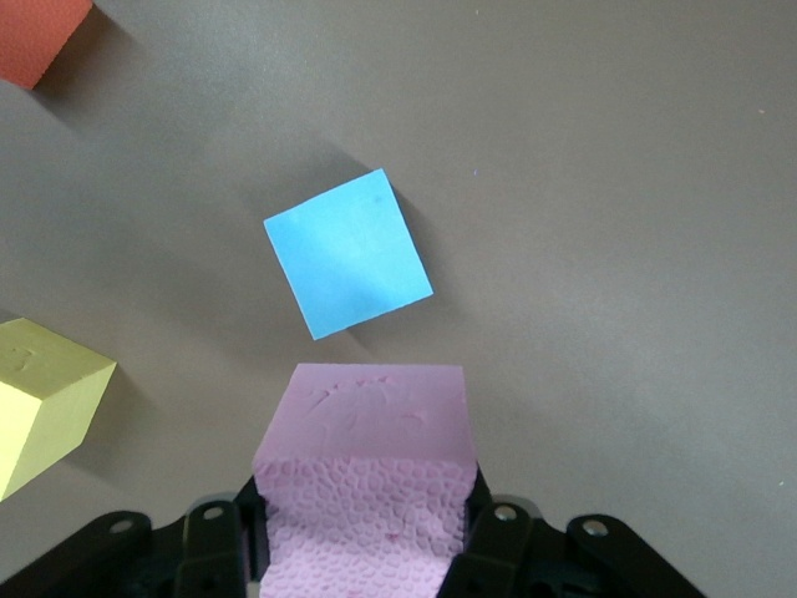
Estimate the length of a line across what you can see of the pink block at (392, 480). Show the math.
Physical size ≈ 5.7 cm
Edge pixels: (257, 480), (473, 480)
Apparent size = 473 - 257 = 216 px
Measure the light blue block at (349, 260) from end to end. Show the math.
Physical size ≈ 6.0 cm
Edge pixels: (322, 195), (373, 317)
Apparent size = √((373 - 322)² + (317 - 195)²) = 132 px
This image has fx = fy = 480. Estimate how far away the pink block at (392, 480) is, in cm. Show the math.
Depth = focal length · physical size / apparent size = 480 · 5.7 / 216 = 12.7 cm
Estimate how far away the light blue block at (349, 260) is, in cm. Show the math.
Depth = focal length · physical size / apparent size = 480 · 6.0 / 132 = 21.8 cm
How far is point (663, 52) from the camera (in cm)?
25.7
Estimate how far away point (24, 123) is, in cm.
26.4
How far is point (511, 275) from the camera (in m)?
0.278
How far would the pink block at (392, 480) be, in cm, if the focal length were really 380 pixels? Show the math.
Depth = focal length · physical size / apparent size = 380 · 5.7 / 216 = 10.0 cm
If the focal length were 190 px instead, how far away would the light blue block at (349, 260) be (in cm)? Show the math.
Depth = focal length · physical size / apparent size = 190 · 6.0 / 132 = 8.6 cm
